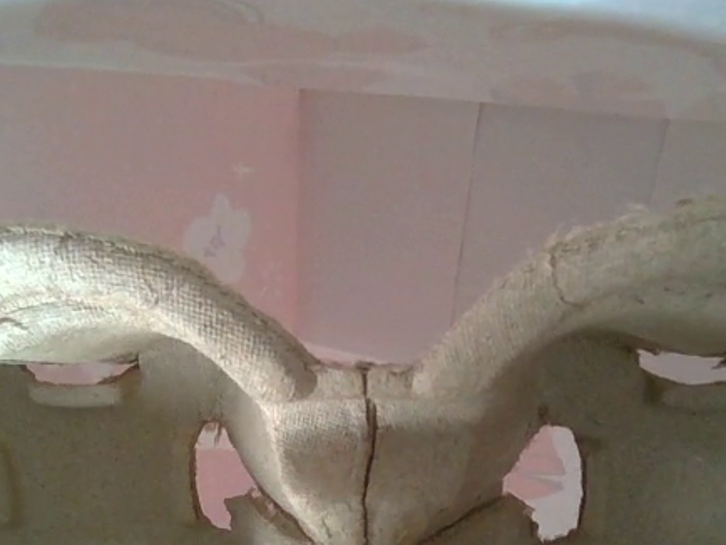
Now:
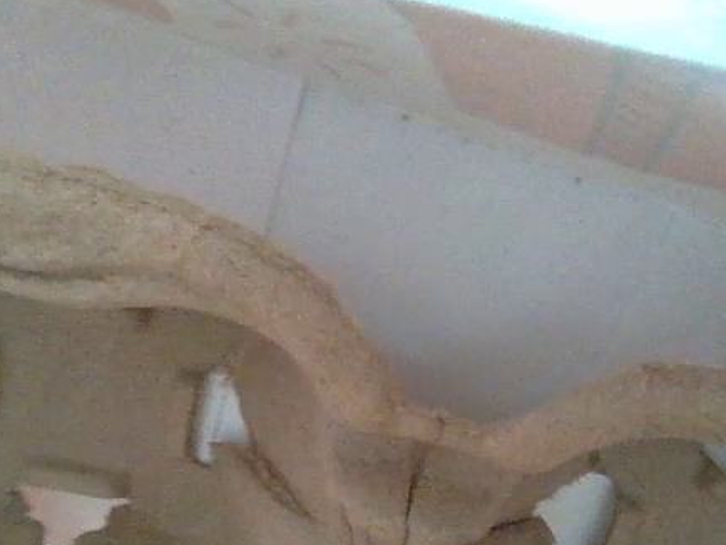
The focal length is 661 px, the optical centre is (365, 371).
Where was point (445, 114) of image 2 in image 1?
out of view
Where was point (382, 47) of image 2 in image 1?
out of view
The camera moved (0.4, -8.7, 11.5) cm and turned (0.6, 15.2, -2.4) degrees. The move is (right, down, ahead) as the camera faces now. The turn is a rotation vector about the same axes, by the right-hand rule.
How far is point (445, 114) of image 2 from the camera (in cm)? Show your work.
Same point in image 1: out of view, so can't triangulate
Depth by eye ≈ 10.7 cm
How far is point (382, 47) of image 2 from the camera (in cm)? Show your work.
Same point in image 1: out of view, so can't triangulate
Depth by eye ≈ 10.4 cm
